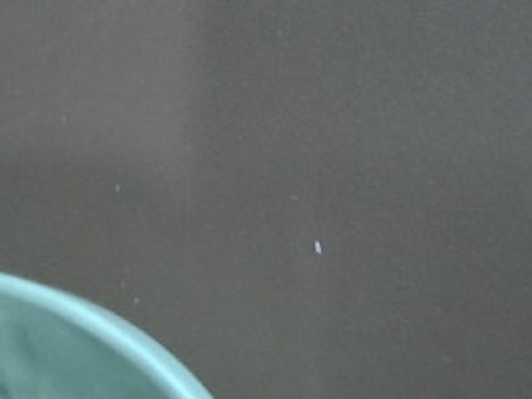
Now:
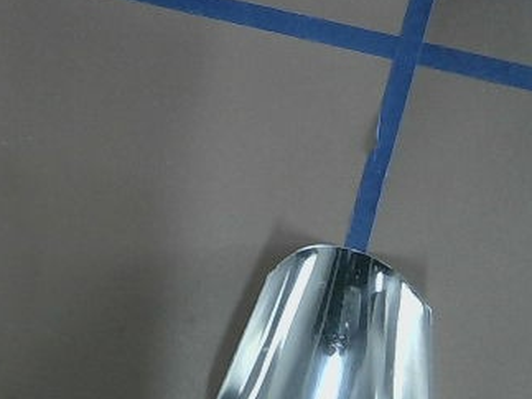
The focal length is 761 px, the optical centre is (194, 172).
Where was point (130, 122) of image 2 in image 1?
out of view
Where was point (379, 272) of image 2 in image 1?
out of view
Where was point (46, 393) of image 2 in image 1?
out of view
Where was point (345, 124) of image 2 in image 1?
out of view
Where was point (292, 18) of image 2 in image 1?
out of view
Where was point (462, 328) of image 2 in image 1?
out of view
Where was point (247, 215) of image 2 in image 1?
out of view
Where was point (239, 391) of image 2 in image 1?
out of view
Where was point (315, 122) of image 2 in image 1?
out of view
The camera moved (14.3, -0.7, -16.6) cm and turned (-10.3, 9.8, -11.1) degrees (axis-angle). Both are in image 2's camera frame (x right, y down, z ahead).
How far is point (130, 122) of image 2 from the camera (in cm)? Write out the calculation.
Match in image 1: out of view, so can't triangulate
Estimated depth ~ 33.9 cm
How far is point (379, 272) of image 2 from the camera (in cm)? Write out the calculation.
Match in image 1: out of view, so can't triangulate
Estimated depth ~ 32.7 cm
